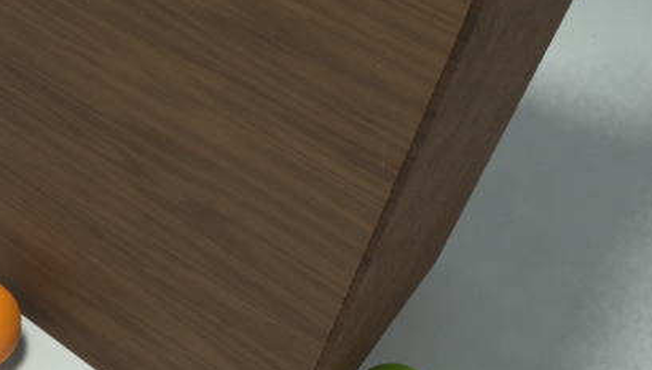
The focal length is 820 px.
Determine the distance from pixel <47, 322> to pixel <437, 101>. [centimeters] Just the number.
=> 35.0
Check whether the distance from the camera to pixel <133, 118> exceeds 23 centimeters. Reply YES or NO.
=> YES.
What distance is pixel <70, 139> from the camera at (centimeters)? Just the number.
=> 42.9
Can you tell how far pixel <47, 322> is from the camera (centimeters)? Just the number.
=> 54.2
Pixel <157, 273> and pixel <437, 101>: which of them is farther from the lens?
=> pixel <157, 273>
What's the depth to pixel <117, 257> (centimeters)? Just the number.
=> 46.1
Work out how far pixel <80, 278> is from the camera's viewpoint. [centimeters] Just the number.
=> 49.2
